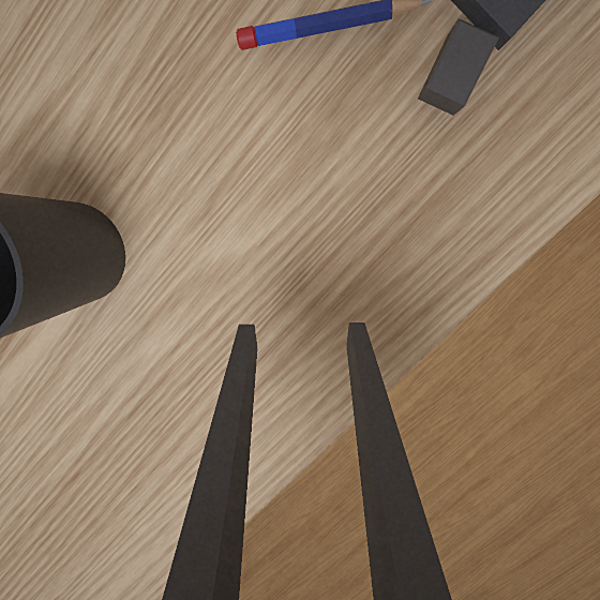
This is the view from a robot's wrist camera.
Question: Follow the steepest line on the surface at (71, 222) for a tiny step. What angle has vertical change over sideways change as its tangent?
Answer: 88 degrees.

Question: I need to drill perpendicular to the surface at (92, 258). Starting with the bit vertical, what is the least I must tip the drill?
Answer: 88 degrees.

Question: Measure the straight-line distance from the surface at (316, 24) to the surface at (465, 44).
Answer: 6.7 centimetres.

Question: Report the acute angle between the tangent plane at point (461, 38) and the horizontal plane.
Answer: 0 degrees.

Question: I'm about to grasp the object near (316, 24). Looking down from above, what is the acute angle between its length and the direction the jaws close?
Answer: 8 degrees.

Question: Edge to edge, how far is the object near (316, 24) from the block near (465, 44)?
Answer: 1.6 centimetres.

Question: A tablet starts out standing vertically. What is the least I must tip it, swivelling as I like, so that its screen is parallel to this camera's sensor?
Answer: 78 degrees.

